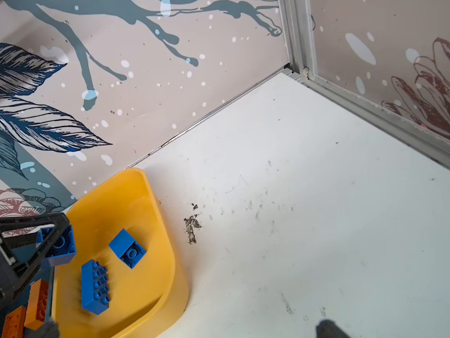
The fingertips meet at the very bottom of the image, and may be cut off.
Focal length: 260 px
L/R of the yellow container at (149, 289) w.r.t. gripper: left
the yellow container z-depth (mm): 344
end effector to the orange lego at (11, 337) axial (mm): 188
left-right and up-down from the tool axis to the orange lego at (11, 337) (mm): left by 261, down by 274
